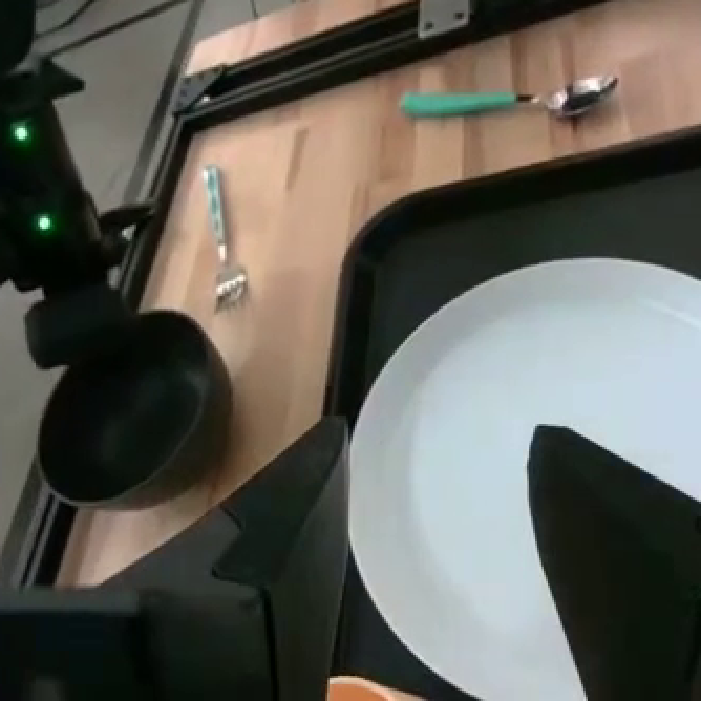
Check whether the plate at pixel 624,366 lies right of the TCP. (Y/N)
Y.

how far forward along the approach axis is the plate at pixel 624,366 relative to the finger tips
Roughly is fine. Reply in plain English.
Approx. 28 centimeters.

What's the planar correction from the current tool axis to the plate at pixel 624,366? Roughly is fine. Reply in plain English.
Shift 14 centimeters to the right and 11 centimeters down.

